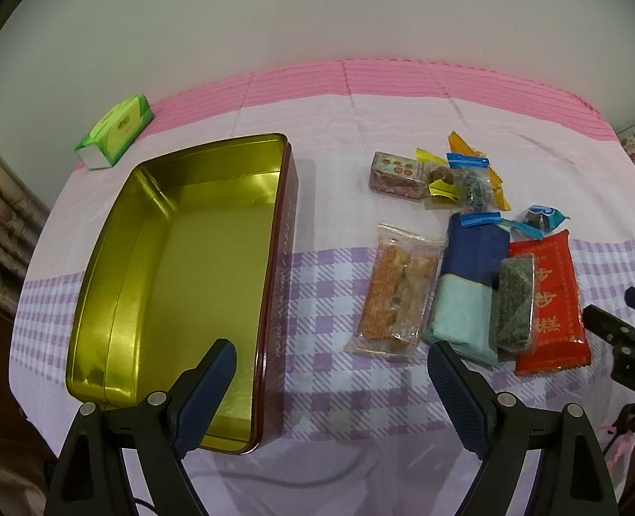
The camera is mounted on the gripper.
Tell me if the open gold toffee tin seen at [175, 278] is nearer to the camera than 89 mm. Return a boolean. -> False
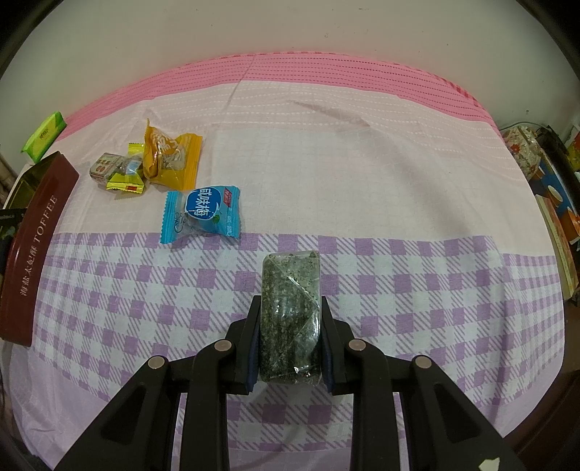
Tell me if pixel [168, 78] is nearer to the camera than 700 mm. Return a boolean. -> True
